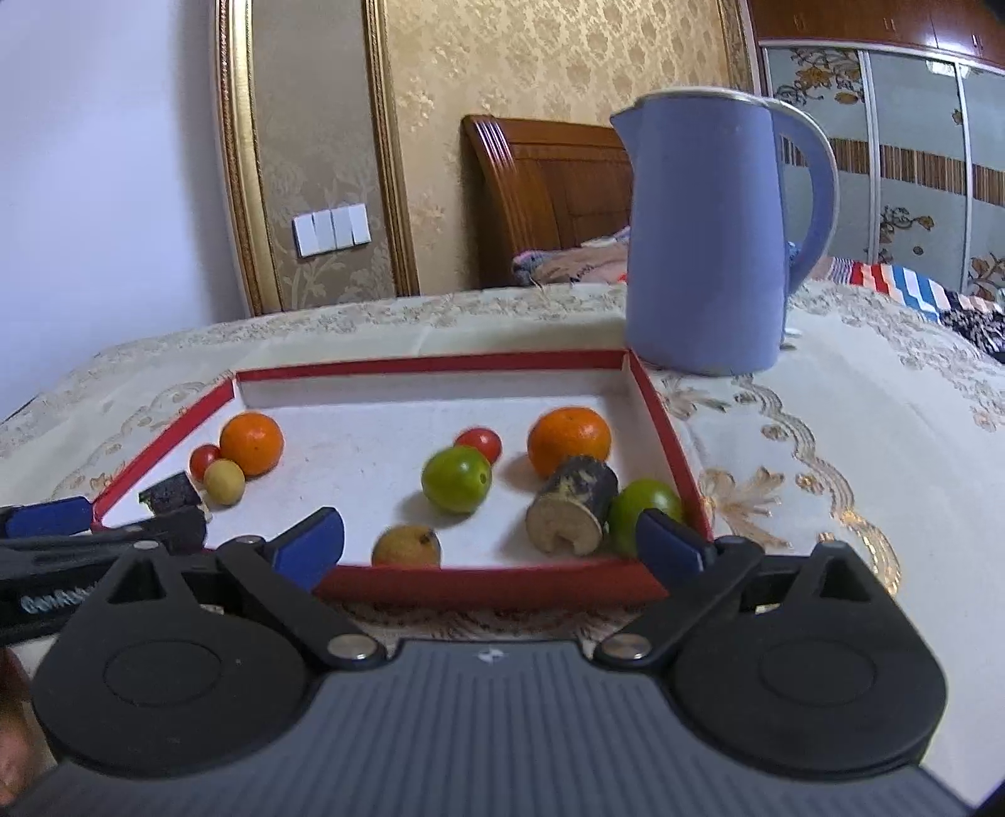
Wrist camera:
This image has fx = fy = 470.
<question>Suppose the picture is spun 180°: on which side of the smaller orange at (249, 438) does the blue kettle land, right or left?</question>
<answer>left</answer>
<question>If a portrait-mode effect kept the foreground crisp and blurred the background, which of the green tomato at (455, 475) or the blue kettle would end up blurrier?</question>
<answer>the blue kettle</answer>
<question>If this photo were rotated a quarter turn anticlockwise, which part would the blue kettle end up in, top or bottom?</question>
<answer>top</answer>
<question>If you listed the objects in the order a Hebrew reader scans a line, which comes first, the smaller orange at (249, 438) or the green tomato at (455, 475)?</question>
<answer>the green tomato</answer>
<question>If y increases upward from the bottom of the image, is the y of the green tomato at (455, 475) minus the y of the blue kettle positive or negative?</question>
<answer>negative</answer>
